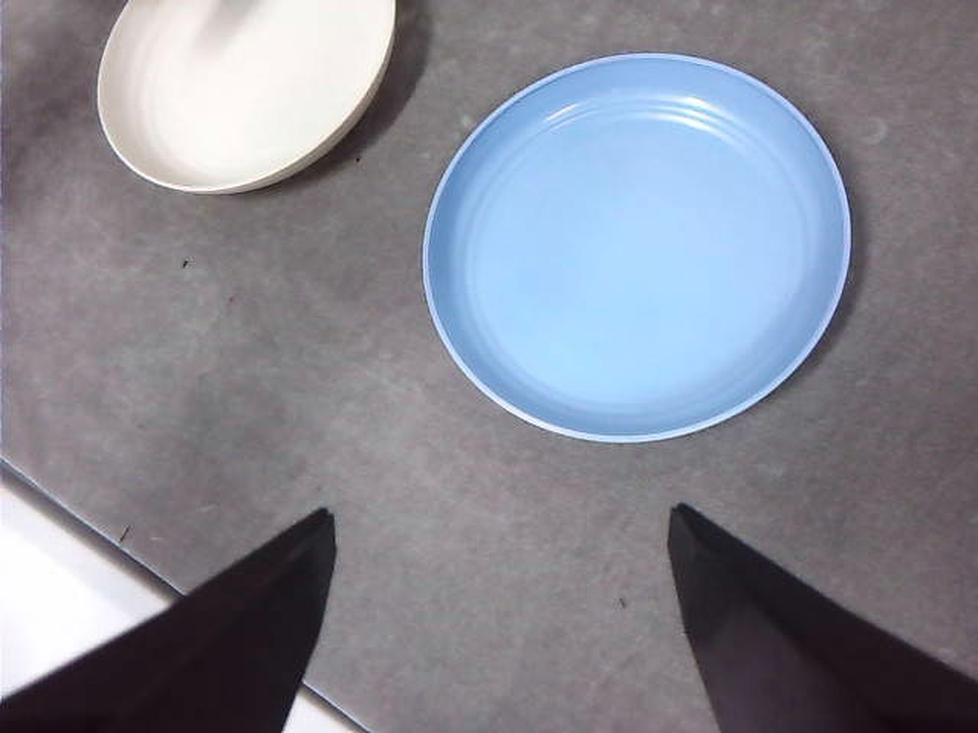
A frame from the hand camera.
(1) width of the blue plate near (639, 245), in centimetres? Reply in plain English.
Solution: Looks like 20.0cm.
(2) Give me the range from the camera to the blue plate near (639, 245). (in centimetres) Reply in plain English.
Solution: About 34.9cm.
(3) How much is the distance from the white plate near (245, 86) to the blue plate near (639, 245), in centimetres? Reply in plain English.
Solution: 27.1cm or so.
